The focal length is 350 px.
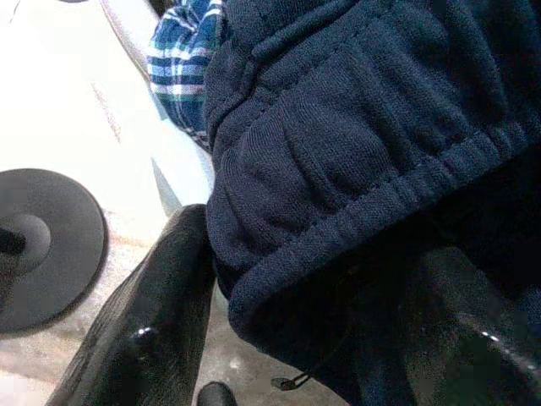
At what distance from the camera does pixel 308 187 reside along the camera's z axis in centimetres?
6.9

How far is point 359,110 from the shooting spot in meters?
0.067

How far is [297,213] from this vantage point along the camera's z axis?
0.070 m

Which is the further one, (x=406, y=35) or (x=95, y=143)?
(x=95, y=143)

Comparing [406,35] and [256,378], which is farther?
[256,378]

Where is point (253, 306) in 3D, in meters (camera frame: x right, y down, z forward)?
(-0.004, 0.022, 0.072)

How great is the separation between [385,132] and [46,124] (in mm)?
792

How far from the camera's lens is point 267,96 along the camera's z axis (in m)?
0.080

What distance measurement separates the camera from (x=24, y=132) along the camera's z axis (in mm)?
672

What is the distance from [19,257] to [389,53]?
714 millimetres

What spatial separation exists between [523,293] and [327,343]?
2.25 inches

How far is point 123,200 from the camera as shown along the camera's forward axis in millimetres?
664

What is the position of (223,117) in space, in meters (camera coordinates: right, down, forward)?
(-0.012, -0.022, 0.088)

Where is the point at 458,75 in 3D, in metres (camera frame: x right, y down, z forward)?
(0.035, -0.023, 0.062)

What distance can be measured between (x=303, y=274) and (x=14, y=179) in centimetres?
74.3

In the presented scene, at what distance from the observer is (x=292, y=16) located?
75 millimetres

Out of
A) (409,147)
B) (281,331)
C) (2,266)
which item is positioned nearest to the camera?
(409,147)

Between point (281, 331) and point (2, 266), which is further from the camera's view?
point (2, 266)

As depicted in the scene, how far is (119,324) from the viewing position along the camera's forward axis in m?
0.058

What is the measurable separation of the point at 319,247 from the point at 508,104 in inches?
1.73

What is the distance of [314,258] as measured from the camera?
6.7 cm

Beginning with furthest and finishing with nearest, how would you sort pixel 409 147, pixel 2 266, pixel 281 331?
pixel 2 266
pixel 281 331
pixel 409 147

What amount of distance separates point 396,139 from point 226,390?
2.077 ft
